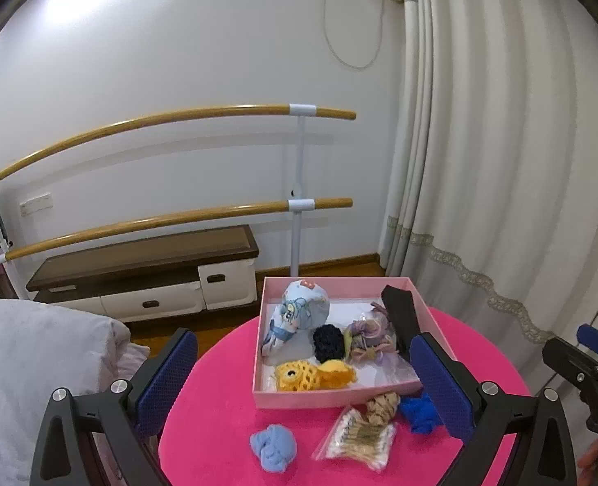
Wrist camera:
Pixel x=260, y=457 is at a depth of 20.3 cm.
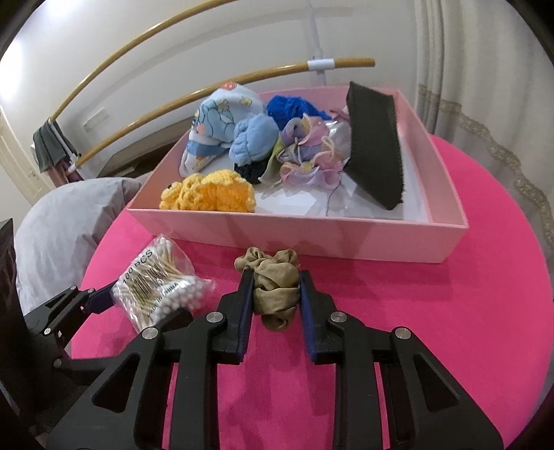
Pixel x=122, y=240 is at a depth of 22.4 cm.
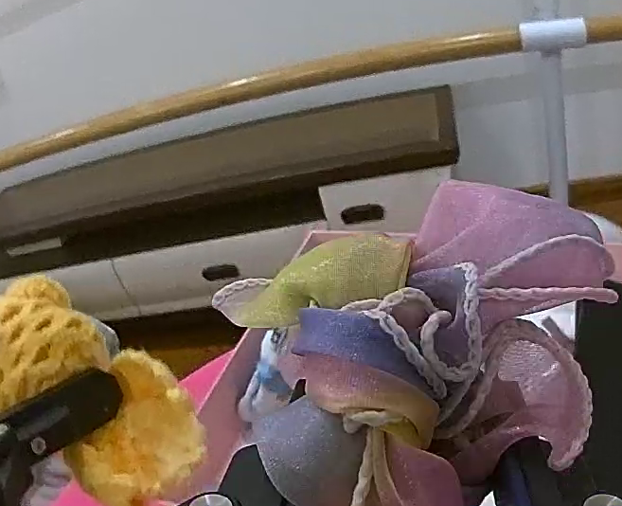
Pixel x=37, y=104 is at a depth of 151.4 cm.
